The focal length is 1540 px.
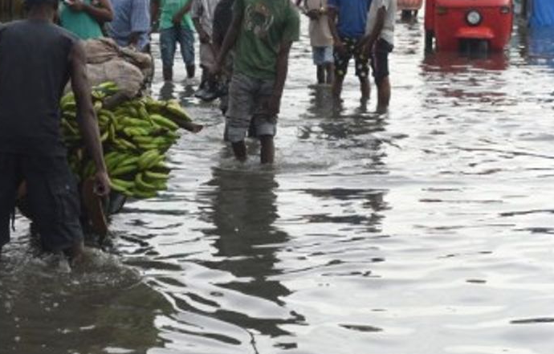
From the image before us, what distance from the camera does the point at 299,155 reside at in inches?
501

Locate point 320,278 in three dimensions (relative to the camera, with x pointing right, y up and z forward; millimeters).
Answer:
(227, -530, 8008)

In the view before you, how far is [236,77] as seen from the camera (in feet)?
36.8

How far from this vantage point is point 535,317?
724 centimetres

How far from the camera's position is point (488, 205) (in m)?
10.4

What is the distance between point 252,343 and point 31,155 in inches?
60.4

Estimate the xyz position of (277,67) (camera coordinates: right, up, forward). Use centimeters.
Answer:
(0, 78, 1100)

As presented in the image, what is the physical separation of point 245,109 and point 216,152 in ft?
4.94

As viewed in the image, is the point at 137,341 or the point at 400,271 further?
the point at 400,271

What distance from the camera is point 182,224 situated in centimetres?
950

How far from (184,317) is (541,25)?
27.6m

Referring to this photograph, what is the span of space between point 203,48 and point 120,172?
717 centimetres

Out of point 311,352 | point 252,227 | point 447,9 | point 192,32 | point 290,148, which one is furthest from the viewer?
point 447,9

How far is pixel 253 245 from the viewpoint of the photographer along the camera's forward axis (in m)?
8.91

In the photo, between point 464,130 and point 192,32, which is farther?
point 192,32

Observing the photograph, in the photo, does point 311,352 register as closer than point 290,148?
Yes

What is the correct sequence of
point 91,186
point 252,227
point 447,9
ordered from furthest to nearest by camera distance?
point 447,9 > point 252,227 > point 91,186

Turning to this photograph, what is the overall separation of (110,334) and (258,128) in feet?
15.9

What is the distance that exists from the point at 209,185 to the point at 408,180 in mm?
1539

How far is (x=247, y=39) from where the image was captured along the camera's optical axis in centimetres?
1104

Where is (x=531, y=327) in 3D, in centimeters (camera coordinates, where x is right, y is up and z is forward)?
(116, -69, 704)

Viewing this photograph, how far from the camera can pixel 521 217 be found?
9.90 meters

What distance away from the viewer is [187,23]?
678 inches
